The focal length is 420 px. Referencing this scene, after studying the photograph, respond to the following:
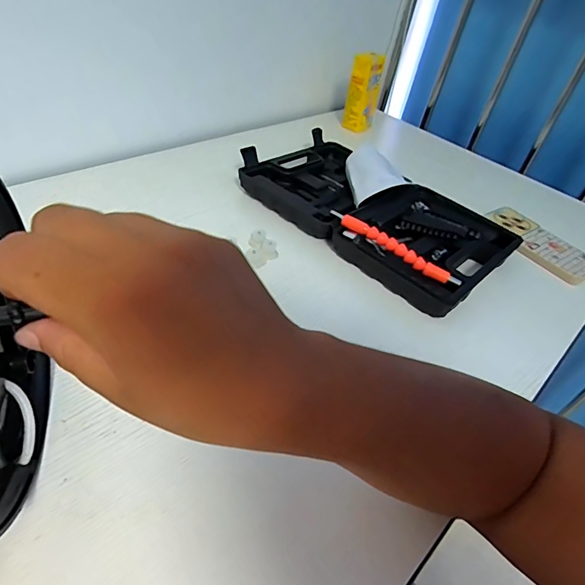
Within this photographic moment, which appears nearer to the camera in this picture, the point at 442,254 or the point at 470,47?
the point at 442,254

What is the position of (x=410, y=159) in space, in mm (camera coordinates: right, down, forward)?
(286, -323, 1018)

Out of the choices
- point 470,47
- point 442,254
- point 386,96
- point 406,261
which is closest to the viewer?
point 406,261

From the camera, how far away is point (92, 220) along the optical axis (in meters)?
0.149

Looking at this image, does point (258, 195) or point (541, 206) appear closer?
point (258, 195)

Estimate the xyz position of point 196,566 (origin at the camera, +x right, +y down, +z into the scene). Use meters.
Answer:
(-0.059, 0.170, 0.259)

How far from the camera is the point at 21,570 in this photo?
0.811 ft

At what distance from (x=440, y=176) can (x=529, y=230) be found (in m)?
0.413

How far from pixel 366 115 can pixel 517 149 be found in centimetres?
37.9

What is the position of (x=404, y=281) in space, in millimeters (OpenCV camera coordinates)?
(122, -12, 455)

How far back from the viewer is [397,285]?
1.541 feet

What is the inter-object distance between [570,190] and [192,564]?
4.358ft

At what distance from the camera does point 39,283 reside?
0.410 feet

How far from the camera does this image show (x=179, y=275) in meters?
0.130

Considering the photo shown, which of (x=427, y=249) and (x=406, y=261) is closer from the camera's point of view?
(x=406, y=261)

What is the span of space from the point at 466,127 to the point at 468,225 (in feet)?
2.053

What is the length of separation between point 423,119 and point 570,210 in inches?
15.66

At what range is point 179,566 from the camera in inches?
10.15

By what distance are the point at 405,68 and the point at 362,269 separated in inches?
33.13

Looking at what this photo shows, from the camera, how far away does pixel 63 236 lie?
137mm

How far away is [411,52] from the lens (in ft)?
3.453

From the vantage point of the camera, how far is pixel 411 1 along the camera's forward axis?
0.899m

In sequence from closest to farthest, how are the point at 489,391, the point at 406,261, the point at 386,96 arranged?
the point at 489,391
the point at 406,261
the point at 386,96
